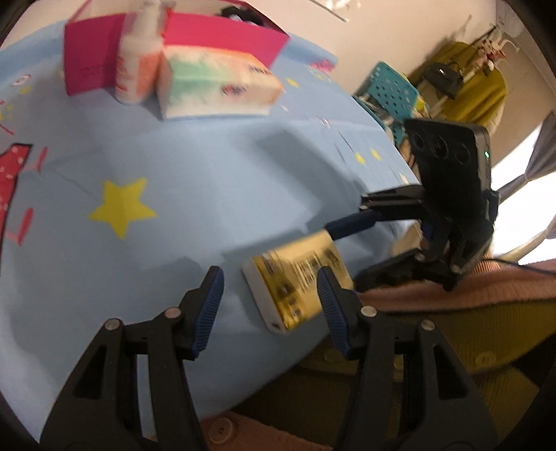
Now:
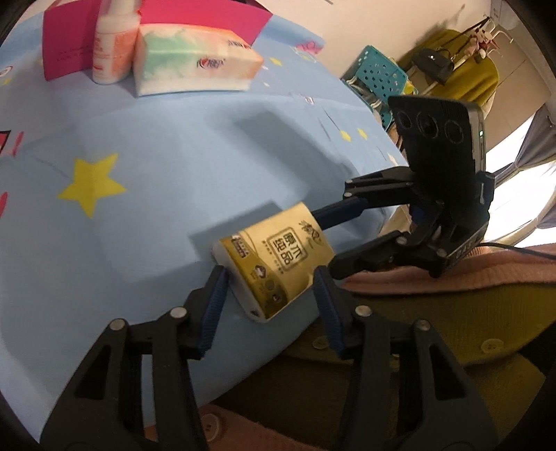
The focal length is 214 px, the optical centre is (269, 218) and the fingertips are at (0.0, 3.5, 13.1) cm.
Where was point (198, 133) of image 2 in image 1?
[223, 159]
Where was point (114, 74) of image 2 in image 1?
[139, 95]
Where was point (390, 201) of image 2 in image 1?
[402, 216]
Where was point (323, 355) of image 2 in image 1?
[332, 366]
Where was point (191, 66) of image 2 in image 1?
[215, 93]
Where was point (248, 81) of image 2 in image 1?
[269, 106]
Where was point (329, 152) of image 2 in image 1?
[344, 174]
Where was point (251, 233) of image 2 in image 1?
[280, 255]
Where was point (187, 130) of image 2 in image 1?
[212, 156]
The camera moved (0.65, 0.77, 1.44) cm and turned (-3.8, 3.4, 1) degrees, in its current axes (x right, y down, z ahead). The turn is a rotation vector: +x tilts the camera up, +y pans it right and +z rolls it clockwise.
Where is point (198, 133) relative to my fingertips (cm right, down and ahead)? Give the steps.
Same point in image 1: (223, 159)
Lens distortion: too large to triangulate
Estimated depth ≈ 16.4 cm
Right of the camera ≈ -6.0 cm
Down from the camera ≈ -7.2 cm
From the fingertips = (right, down, depth) - fingertips = (-6.0, -7.2, 16.4) - (0.0, 3.5, 13.1) = (-6.0, -10.7, 3.3) cm
Would closing now pinch that exact spot? no
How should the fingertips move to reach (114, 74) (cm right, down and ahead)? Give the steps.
Same point in image 1: (139, 95)
Lens distortion: too large to triangulate
Estimated depth ≈ 13.0 cm
Right of the camera ≈ -15.1 cm
Down from the camera ≈ -14.1 cm
From the fingertips = (right, down, depth) - fingertips = (-15.1, -14.1, 13.0) - (0.0, 3.5, 13.1) = (-15.1, -17.6, -0.1) cm
Would closing now pinch that exact spot? no
